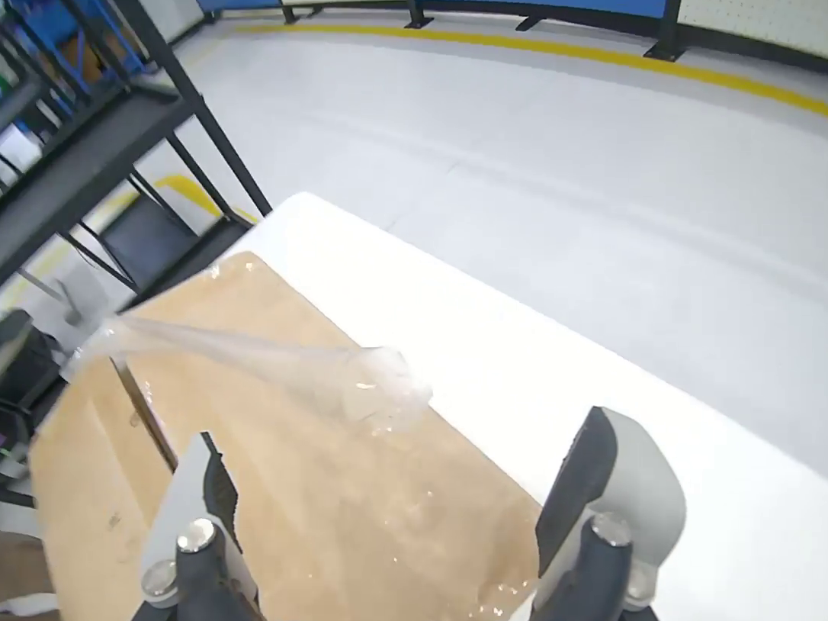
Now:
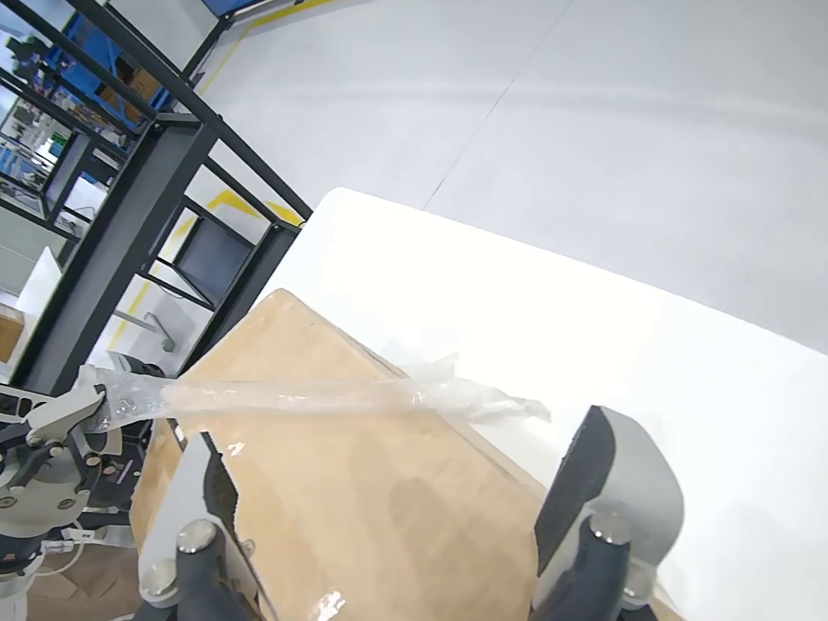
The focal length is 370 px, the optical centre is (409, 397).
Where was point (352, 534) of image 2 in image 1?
[297, 460]
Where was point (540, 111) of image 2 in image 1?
[492, 178]
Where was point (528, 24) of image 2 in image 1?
[495, 103]
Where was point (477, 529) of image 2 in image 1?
[415, 459]
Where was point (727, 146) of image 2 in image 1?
[637, 240]
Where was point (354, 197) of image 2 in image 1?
[319, 203]
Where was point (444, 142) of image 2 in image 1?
[405, 183]
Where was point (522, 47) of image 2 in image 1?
[486, 121]
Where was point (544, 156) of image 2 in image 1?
[491, 217]
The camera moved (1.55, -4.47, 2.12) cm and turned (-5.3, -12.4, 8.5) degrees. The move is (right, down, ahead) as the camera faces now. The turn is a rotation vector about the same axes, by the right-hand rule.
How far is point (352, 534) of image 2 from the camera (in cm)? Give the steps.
Match in image 1: (297, 460)
Lens distortion: small
Without the rotation = (297, 460) rotated by (5.3, 12.4, -8.5) degrees = (388, 433)
Disparity in y = 433 - 534 = -101 px
Pixels from centre = 433 - 397 = 36 px
Depth = (focal length * move down - pixels from centre * move ahead) / disparity = (370 * (-4.47) - 36 * 2.12) / (-101) = (-1653.9 - 76.32) / (-101) = -1730.22 / (-101) = 17.1 cm
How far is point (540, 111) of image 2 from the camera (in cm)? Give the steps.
Match in image 1: (492, 178)
Lens distortion: too large to triangulate
Depth ~ 112.6 cm
